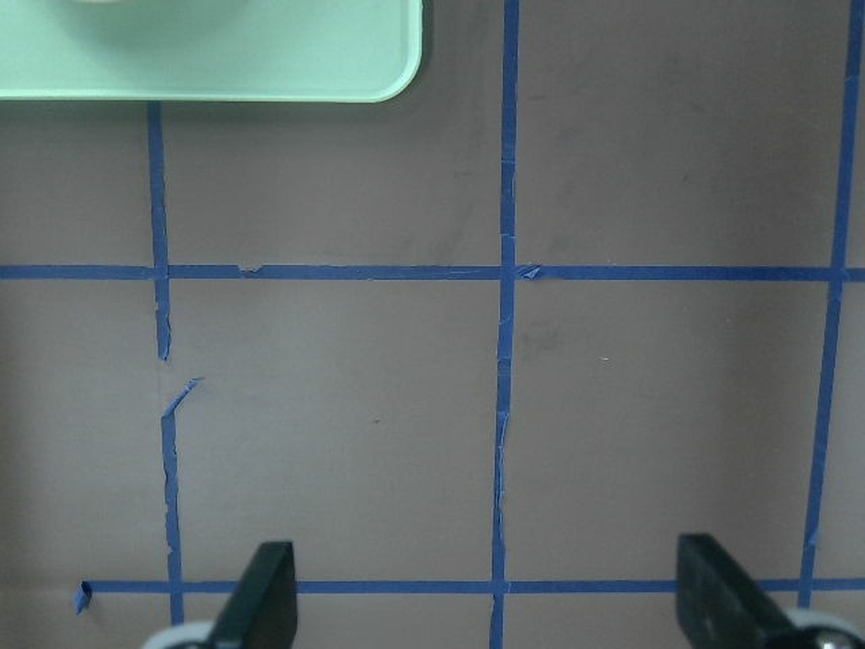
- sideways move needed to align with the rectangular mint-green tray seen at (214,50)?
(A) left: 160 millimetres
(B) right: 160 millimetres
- A
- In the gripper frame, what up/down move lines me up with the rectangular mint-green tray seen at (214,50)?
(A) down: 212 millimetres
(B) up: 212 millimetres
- B
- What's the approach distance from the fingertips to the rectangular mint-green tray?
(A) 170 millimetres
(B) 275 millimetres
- B
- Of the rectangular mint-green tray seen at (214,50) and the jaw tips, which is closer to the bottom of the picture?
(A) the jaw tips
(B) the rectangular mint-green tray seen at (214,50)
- A
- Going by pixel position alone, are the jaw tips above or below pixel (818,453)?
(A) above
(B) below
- B
